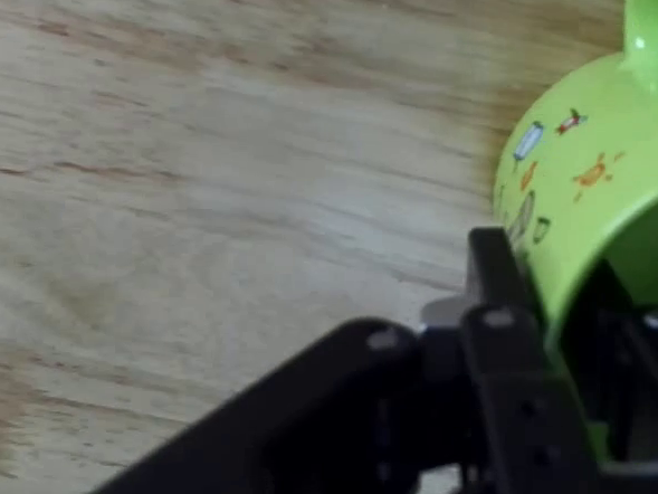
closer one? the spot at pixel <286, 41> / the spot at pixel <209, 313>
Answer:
The spot at pixel <286, 41>.
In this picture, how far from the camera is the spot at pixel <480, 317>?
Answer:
Approx. 5.0 inches.
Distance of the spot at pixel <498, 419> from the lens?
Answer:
Approx. 3.8 inches.
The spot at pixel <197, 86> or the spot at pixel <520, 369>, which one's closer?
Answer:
The spot at pixel <520, 369>.
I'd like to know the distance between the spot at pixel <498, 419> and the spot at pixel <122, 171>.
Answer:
Approx. 6.4 inches.
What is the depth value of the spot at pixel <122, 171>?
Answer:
Approx. 9.2 inches.
